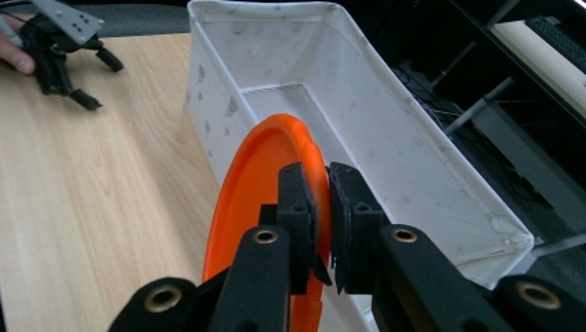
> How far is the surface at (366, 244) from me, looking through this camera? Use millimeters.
around 78mm
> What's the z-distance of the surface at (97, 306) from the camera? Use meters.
around 0.349m
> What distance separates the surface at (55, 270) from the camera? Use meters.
around 0.354m
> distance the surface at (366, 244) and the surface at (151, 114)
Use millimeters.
around 513mm
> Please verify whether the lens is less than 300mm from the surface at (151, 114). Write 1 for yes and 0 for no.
0
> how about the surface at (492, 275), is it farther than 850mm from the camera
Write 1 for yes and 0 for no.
0
